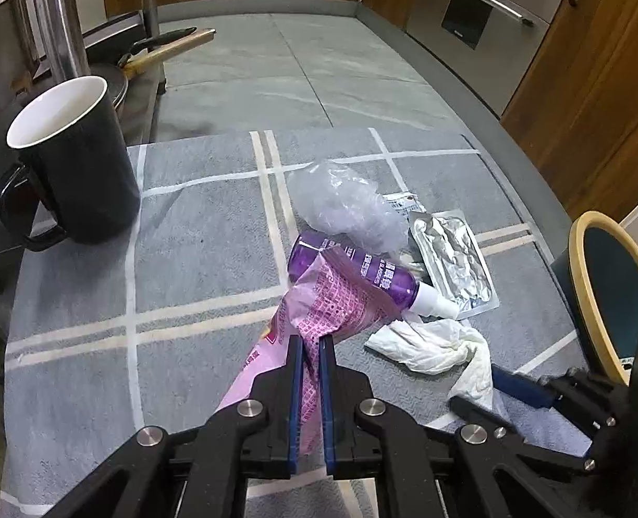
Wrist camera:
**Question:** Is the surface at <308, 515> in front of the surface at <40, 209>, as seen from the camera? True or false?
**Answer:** True.

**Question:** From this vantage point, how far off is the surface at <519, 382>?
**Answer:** The depth is 6.9 inches.

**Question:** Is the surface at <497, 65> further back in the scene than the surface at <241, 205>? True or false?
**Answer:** True.

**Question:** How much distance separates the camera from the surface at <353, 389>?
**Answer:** Approximately 3.4 inches.

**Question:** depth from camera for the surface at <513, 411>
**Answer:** Roughly 7.7 inches from the viewpoint.

